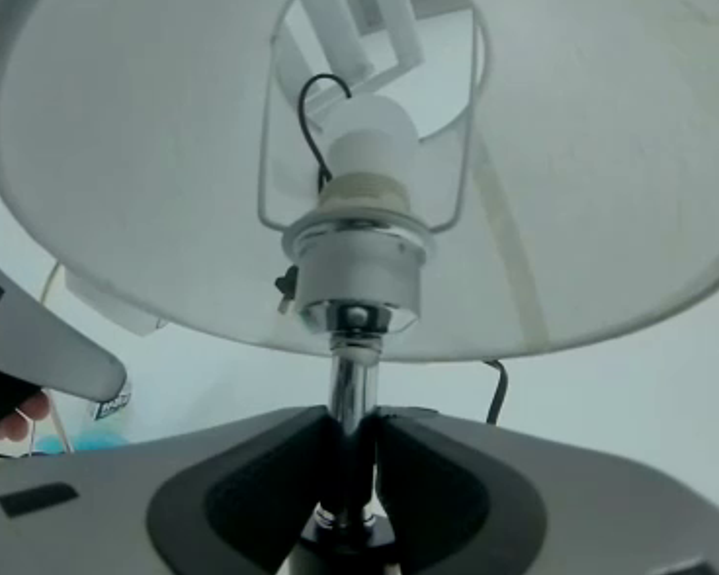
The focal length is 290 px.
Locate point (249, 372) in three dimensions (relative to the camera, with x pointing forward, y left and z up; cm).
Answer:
(49.6, 19.3, -15.2)

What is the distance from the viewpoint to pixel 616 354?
304 millimetres

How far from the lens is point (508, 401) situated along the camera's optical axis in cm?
33.7

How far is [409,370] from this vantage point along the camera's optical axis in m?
0.399

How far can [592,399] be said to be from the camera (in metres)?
0.298

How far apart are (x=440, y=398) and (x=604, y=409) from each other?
20.6 centimetres

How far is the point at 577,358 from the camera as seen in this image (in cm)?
32.4

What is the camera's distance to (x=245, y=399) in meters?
0.478

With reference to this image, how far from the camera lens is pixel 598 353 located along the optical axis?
31.5 cm

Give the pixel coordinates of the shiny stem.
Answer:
(352, 398)

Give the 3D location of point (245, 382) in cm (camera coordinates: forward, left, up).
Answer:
(49.1, 19.9, -16.9)

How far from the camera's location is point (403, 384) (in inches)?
15.55
